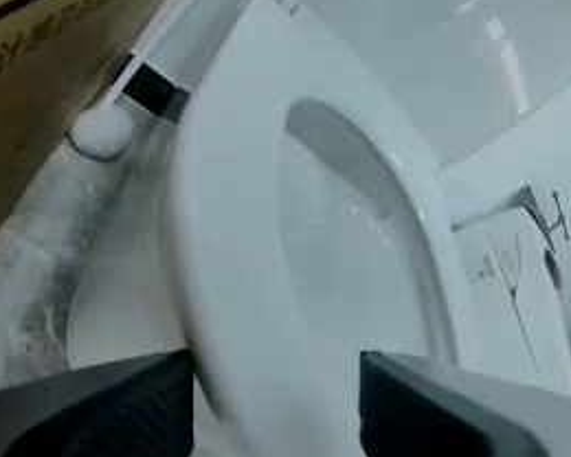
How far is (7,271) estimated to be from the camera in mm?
365

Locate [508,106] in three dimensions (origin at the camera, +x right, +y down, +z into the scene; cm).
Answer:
(29.9, -15.7, 37.8)

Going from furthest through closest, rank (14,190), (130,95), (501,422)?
(130,95)
(14,190)
(501,422)

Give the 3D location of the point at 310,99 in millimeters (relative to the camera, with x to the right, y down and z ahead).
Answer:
(22, -109, 269)

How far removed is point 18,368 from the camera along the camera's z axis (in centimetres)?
33.6

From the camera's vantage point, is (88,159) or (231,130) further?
(88,159)

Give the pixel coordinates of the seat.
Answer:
(253, 249)

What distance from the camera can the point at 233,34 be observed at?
209 mm

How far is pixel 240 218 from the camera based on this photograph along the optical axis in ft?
0.484

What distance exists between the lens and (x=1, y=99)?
0.516ft

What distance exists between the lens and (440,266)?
356 mm

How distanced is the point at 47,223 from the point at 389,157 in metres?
0.481

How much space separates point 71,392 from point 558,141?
1.015 m

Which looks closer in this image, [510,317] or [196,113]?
[196,113]

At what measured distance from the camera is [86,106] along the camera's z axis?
49.0 centimetres

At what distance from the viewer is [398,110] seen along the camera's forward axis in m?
0.384

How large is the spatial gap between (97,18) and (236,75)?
15.9 cm

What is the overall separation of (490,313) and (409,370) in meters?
0.744
